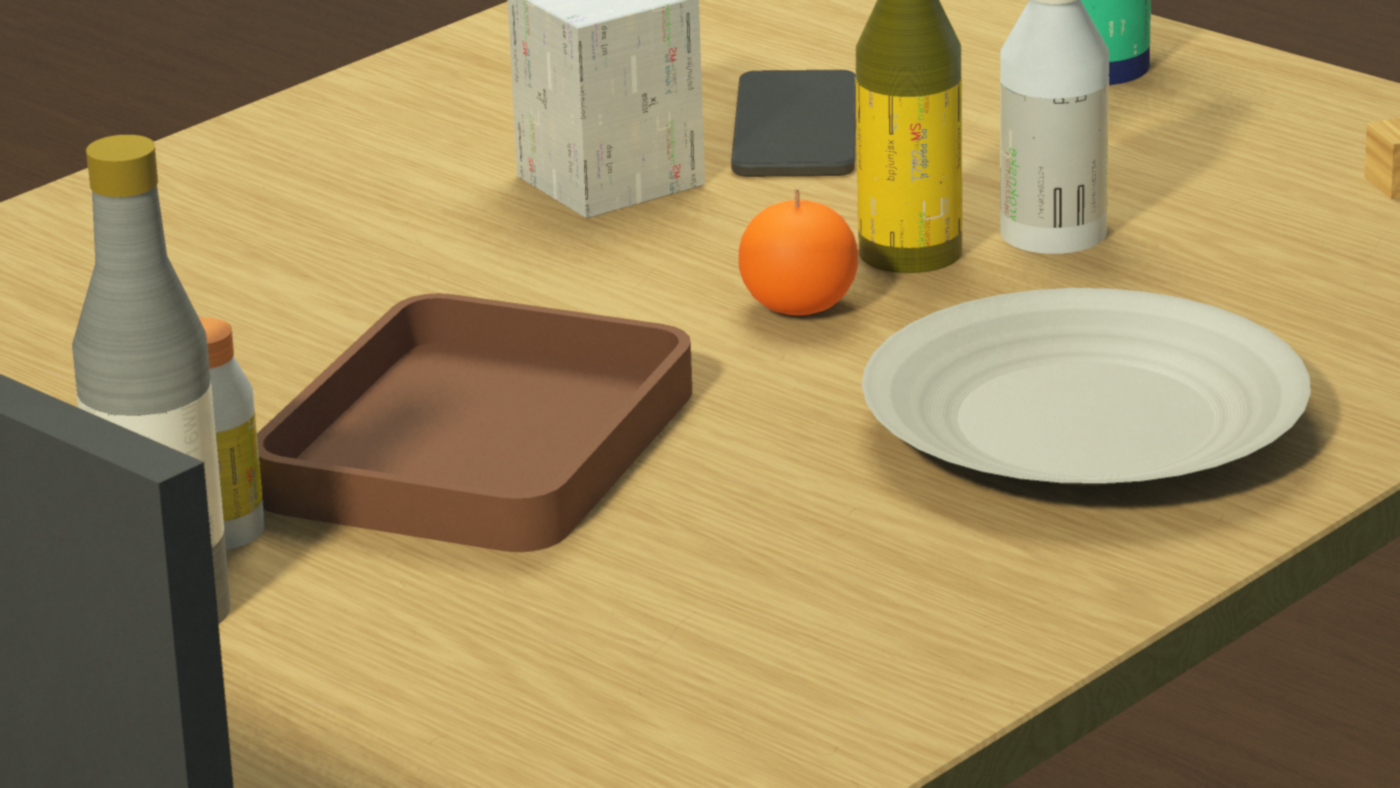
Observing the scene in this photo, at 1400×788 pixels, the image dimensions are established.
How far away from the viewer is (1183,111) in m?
2.48

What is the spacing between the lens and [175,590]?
143.3 cm

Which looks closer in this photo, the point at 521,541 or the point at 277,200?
the point at 521,541

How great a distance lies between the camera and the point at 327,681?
190.7cm

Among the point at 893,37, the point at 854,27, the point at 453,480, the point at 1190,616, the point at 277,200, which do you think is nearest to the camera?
the point at 1190,616

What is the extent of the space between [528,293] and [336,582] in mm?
327

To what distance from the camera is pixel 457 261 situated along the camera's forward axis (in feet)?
7.59

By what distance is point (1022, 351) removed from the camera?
2173mm

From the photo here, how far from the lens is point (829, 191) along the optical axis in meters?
2.39

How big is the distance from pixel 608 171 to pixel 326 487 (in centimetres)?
38.4

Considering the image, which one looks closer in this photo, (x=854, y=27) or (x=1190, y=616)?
(x=1190, y=616)

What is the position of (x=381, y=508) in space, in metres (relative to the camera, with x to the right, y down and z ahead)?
(-0.151, 0.054, 2.029)

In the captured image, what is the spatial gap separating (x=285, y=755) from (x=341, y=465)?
27.1cm

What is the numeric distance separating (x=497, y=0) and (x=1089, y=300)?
2.45 m

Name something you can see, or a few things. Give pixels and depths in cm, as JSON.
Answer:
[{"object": "plate", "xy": [1086, 385], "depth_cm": 214.5}]

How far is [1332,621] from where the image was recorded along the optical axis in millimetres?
3302

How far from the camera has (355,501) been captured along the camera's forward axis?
2033mm

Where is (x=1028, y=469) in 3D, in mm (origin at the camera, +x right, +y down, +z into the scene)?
(159, 36, 2062)
